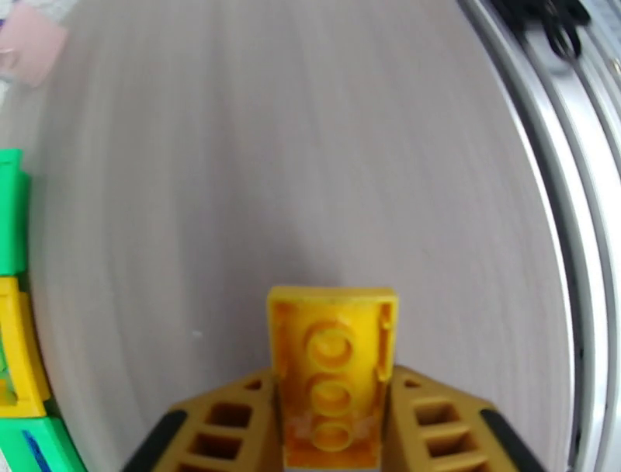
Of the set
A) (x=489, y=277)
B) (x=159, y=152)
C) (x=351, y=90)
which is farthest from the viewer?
(x=159, y=152)

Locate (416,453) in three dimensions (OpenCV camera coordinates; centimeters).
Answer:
(1.7, 4.4, 4.8)

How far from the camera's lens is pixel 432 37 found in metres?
0.134

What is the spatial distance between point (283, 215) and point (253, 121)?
0.164 feet

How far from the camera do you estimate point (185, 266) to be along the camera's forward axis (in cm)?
14.8

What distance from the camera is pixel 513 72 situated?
12.7cm

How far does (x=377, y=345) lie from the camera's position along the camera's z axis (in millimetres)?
75

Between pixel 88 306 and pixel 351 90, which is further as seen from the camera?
pixel 88 306

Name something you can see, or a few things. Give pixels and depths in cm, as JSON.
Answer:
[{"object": "rail", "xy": [574, 233], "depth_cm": 11.2}, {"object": "table", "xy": [310, 155], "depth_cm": 14.0}]

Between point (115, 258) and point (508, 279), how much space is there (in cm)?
20.6

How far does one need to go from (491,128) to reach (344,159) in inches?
2.67

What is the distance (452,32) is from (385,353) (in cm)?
15.0

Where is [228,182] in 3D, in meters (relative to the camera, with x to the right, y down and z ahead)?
(-0.046, -0.021, 0.148)

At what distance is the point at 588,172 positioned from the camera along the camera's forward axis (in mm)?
111

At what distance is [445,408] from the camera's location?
0.067 meters

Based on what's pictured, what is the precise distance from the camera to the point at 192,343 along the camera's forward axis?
143mm

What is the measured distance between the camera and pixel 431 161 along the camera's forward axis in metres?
0.128

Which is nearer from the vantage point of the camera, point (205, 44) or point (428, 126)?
point (428, 126)
